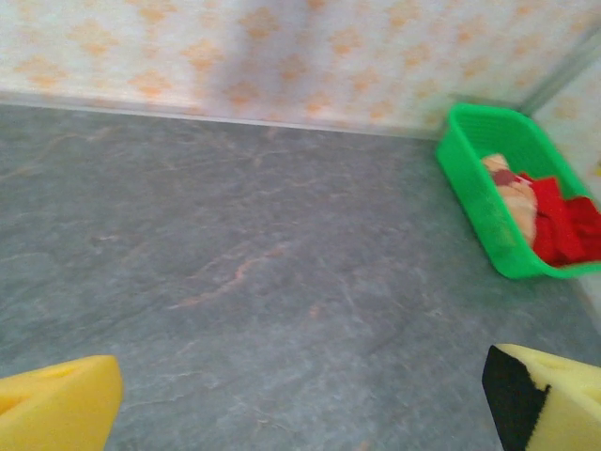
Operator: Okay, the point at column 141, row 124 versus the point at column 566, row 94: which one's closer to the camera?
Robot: The point at column 141, row 124 is closer.
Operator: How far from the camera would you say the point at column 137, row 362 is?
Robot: Its depth is about 40.2 centimeters.
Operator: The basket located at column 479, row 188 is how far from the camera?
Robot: About 65.6 centimeters.
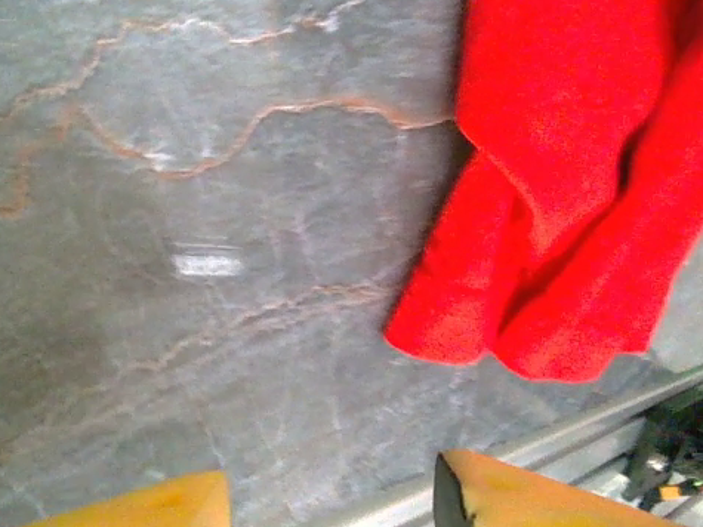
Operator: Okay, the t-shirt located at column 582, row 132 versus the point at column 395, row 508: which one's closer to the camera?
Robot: The t-shirt located at column 582, row 132 is closer.
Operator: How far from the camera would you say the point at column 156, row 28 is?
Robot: Its depth is about 8.5 centimeters.
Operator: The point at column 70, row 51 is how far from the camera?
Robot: About 7.8 centimeters.
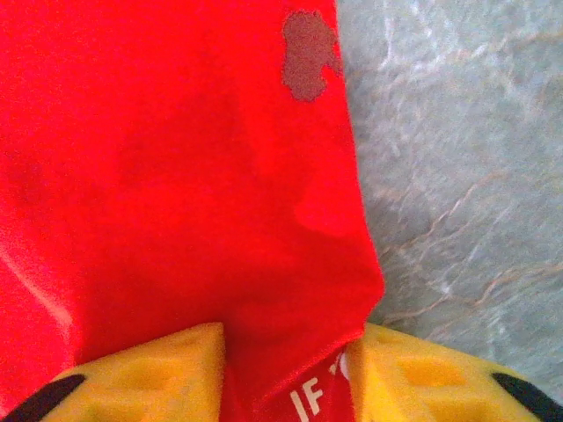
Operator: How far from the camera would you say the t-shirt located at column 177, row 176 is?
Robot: Its depth is about 7.5 centimeters.
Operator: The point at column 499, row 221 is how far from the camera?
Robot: About 8.2 centimeters.
